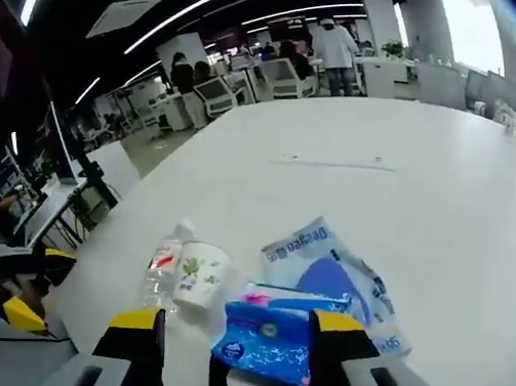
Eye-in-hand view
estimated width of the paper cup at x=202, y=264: 6.1 centimeters.
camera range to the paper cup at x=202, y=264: 26.0 centimeters.
